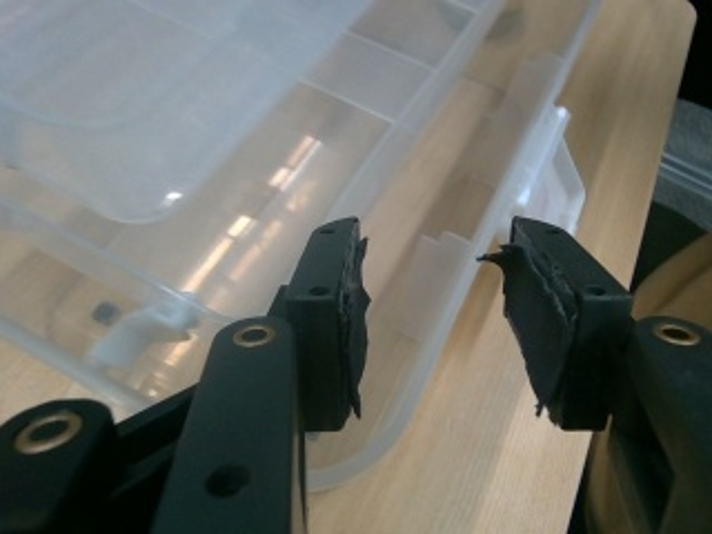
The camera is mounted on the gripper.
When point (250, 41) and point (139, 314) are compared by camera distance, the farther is point (250, 41).
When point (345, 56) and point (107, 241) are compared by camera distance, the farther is point (345, 56).
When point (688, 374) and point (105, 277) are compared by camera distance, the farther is point (105, 277).
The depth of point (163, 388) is 24.1 centimeters.
